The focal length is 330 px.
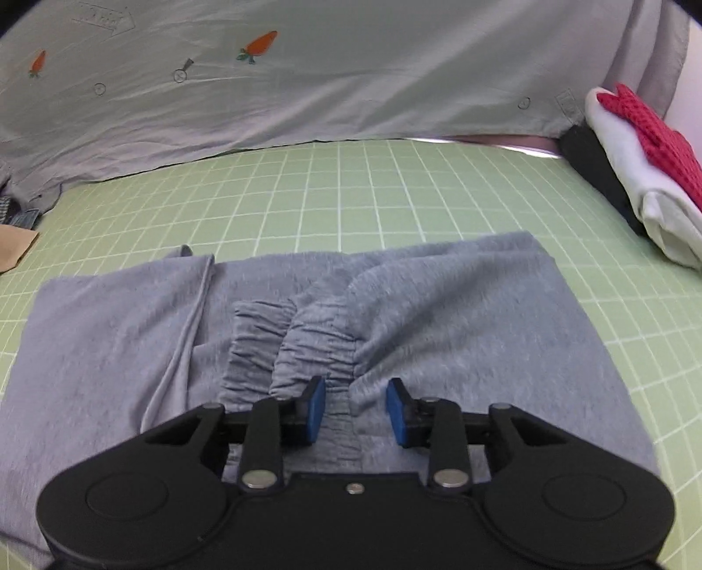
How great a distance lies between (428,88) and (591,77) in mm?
316

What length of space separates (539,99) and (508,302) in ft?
1.494

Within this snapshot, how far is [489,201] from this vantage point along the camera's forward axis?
341mm

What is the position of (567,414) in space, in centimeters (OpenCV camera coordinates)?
(12.0, 6.3, 15.2)

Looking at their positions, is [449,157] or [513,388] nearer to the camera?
[513,388]

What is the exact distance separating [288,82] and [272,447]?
50.8 cm

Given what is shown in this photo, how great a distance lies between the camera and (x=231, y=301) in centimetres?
19.8

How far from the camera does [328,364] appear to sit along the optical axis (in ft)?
0.488

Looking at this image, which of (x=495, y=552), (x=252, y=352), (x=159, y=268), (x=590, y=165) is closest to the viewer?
(x=495, y=552)

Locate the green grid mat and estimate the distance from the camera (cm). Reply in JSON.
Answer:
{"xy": [351, 193], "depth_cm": 34.5}

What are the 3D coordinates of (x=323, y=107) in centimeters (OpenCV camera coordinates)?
(-5.4, -30.4, 44.0)

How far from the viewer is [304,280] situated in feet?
0.674

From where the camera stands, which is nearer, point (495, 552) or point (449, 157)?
point (495, 552)

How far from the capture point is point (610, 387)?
159 mm

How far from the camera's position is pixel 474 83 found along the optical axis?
408mm

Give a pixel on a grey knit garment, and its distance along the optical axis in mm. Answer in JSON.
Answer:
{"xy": [438, 316], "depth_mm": 192}

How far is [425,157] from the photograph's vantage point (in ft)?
1.378

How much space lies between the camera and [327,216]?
0.315 metres

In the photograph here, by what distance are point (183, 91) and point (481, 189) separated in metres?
0.473

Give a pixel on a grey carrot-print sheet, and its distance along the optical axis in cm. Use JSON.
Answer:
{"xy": [307, 78], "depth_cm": 40.5}
